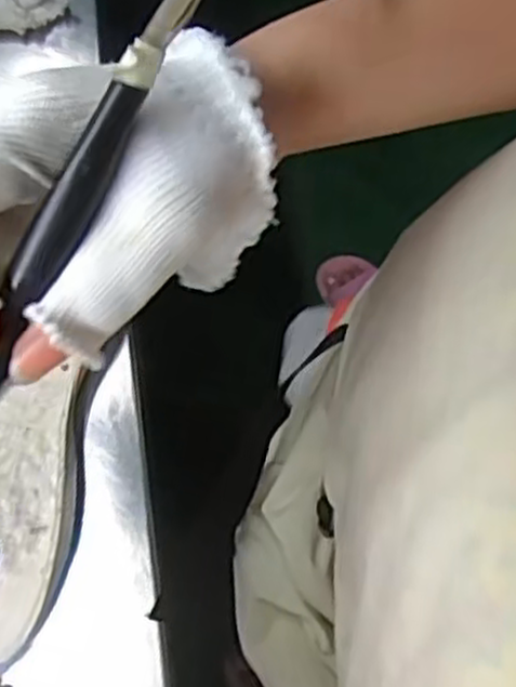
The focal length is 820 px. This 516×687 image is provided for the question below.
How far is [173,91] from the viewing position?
0.755 ft

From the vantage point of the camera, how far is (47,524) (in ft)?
1.890

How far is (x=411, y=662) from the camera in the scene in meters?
0.259

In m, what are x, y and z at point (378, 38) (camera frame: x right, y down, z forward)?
(0.042, -0.105, 0.270)

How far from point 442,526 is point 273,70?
147 mm

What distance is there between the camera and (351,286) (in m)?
1.331

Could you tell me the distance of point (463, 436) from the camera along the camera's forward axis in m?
0.252

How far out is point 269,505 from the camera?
45.9 centimetres

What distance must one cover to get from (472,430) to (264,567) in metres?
0.226

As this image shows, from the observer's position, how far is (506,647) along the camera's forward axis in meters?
0.228

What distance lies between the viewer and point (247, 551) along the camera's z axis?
46.8 cm

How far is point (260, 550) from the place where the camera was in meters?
0.457

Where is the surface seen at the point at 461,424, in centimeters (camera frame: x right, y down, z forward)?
(6.0, 2.2, 25.3)

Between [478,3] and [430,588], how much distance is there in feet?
0.624

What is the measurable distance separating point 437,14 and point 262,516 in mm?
282

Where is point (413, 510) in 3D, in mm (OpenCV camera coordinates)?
(47, 48, 268)

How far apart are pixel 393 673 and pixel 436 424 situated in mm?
72
